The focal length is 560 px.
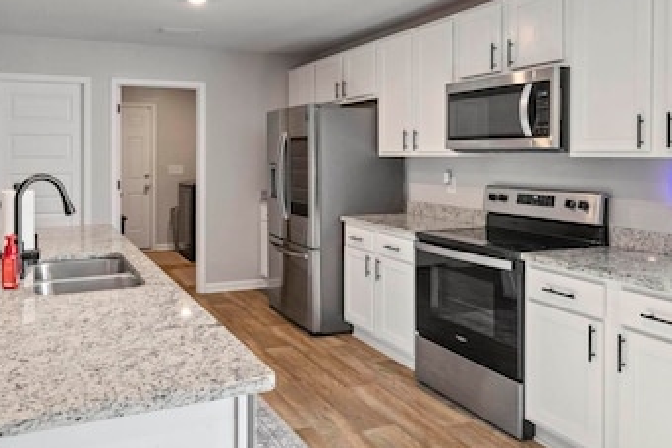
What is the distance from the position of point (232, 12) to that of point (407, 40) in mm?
1212

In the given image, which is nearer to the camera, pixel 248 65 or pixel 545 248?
pixel 545 248

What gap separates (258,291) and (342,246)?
1516 mm

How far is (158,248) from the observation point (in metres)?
7.44

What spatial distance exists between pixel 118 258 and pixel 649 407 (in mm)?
2146

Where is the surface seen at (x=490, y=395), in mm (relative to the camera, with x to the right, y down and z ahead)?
(715, 812, 3061)

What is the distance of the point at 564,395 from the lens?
2732 mm

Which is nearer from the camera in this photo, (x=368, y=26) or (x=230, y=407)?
(x=230, y=407)

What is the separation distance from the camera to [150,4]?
3395mm

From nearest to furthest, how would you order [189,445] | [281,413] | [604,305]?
1. [189,445]
2. [604,305]
3. [281,413]

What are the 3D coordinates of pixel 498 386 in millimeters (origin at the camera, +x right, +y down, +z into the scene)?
(742, 752, 3011)

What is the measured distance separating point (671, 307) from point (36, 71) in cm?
448

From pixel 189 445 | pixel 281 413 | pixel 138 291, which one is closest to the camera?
pixel 189 445

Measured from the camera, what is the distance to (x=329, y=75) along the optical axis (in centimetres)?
463

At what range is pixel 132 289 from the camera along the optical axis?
1.82 meters

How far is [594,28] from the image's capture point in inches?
105

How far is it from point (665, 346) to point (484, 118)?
1389 mm

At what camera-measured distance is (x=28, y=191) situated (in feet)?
6.95

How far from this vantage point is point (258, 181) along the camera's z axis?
217 inches

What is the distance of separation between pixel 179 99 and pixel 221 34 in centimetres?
311

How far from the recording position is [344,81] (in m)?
4.43

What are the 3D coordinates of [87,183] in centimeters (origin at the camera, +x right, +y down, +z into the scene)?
(-219, -35, 461)

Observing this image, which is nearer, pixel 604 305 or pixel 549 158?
pixel 604 305
